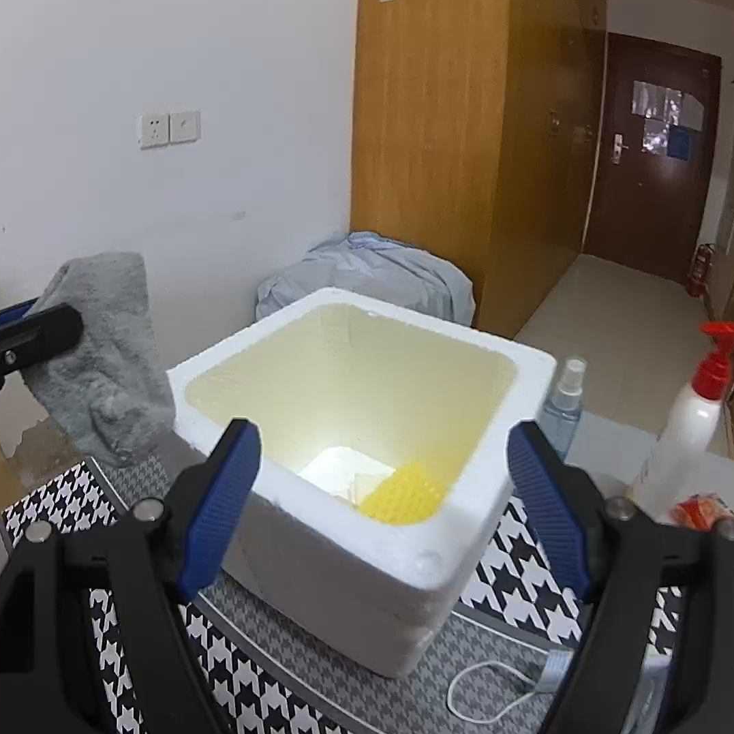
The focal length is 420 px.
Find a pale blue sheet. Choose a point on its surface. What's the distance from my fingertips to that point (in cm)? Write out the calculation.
Where the fingertips would meet: pixel (386, 430), depth ~ 12.9 cm
Pale blue sheet: pixel (376, 274), depth ~ 135.2 cm
Forward = object depth - fingertip depth = 135.2 - 12.9 = 122.3 cm
Right of the fingertips ~ -2.2 cm
Down from the fingertips ~ -16.6 cm
Distance = sqrt(forward**2 + right**2 + down**2) = sqrt(122.3**2 + (-2.2)**2 + (-16.6)**2) = 123.4 cm
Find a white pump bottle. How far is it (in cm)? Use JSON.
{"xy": [690, 418], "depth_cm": 22.3}
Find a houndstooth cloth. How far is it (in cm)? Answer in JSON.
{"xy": [492, 574], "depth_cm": 26.3}
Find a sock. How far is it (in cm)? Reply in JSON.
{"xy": [110, 356], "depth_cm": 15.3}
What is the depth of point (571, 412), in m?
0.307
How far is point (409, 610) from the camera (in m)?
0.124
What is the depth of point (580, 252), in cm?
346.2
